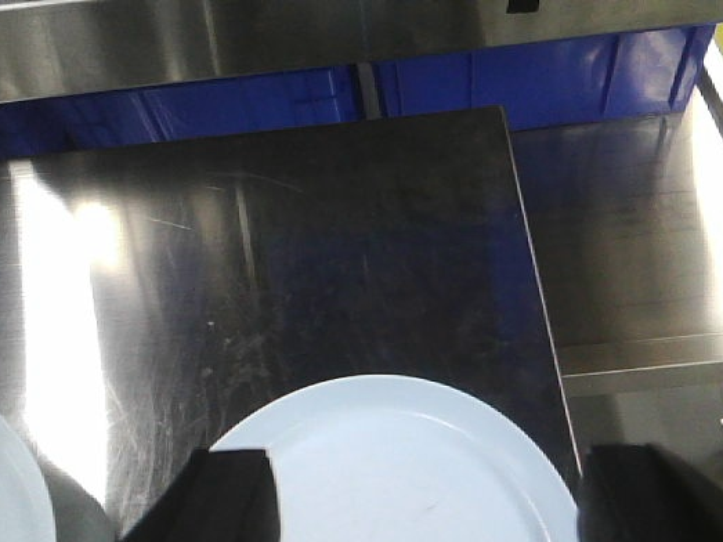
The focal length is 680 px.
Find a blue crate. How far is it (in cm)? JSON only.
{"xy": [586, 79], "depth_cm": 94.0}
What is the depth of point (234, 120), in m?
0.917
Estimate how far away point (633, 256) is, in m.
0.886
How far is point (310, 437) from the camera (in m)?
0.329
